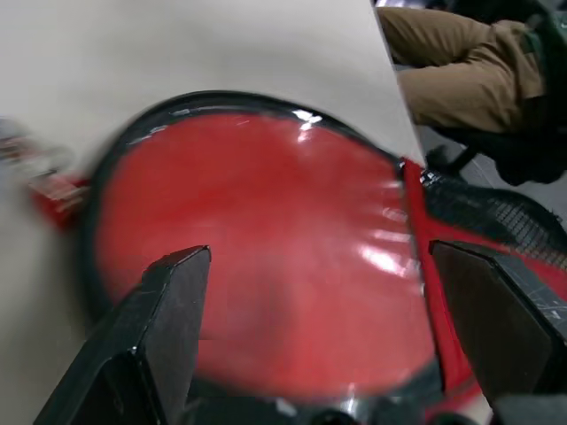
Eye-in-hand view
Q: At what distance from the camera does the surface at [19, 184] appear?
A: Approximately 122 mm
Q: Is the surface at [224, 91] less than 350 mm away from where the picture was taken? Write 1 for yes and 0 for no.
A: 1
Q: How far is the surface at [19, 184] located from the surface at [224, 91]?
A: Approximately 110 mm
Q: Tell me the distance from the viewpoint to the surface at [321, 308].
A: Approximately 147 mm
Q: Distance between the surface at [321, 308] and the surface at [168, 320] please
A: Approximately 89 mm
